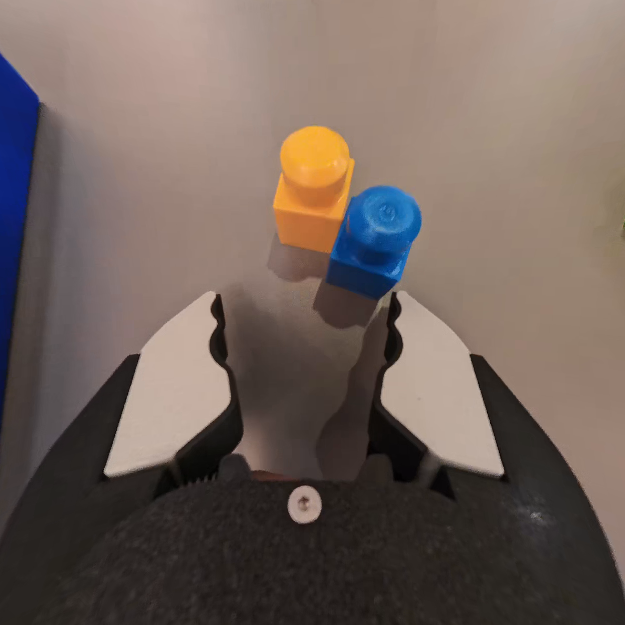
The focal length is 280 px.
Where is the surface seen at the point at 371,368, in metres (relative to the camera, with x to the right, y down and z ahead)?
(0.031, 0.029, 0.146)

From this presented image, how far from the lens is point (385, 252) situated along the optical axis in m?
0.104

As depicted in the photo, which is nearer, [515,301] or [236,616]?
[236,616]

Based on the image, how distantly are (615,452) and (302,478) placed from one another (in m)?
0.154

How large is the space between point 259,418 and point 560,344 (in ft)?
0.534

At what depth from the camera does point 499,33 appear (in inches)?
7.36

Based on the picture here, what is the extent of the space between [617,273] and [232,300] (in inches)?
8.42

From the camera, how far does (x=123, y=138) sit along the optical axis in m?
0.170

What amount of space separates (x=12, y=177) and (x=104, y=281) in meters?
0.075

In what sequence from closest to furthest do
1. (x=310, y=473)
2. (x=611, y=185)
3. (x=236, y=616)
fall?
(x=236, y=616), (x=310, y=473), (x=611, y=185)

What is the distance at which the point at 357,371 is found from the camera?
0.478ft

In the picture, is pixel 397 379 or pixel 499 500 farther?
pixel 397 379

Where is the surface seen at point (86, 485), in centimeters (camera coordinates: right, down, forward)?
(-4.5, 3.4, 5.5)

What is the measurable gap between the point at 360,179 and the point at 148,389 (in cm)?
15.5

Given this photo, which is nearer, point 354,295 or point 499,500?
point 499,500

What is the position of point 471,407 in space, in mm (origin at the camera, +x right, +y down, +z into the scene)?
(41, 24, 72)

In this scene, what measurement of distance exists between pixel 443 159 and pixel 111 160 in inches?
7.95

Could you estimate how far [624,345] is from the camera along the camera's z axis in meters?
0.148

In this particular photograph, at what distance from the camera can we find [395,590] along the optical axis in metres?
0.040

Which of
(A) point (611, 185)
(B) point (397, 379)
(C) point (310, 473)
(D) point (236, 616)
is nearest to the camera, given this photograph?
(D) point (236, 616)

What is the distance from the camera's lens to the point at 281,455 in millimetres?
138

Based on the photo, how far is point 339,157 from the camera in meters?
0.104

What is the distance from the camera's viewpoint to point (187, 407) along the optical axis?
0.231 feet
